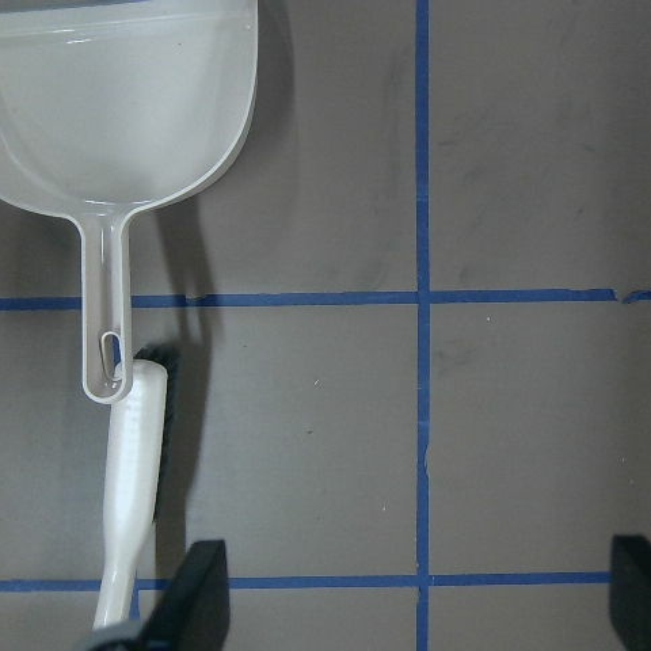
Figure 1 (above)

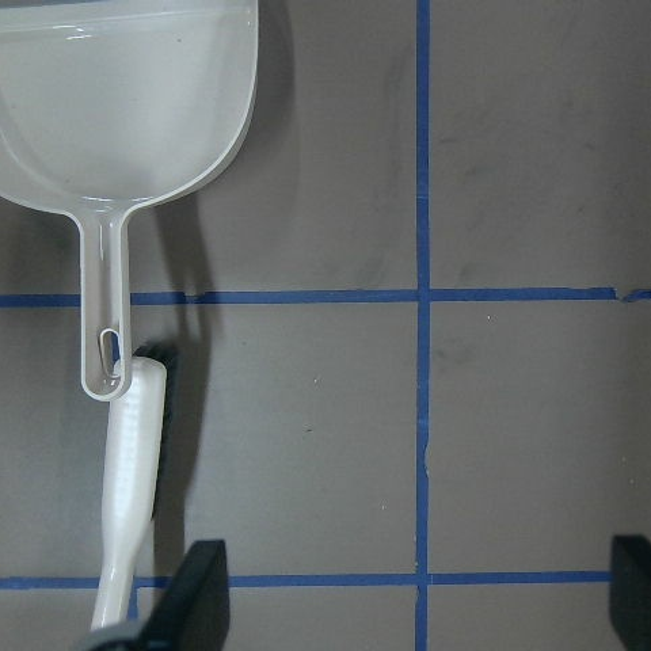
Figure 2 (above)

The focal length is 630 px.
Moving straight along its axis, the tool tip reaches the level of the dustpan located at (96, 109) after 0.34 m.
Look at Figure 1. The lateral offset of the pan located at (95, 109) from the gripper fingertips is 0.22 m left.
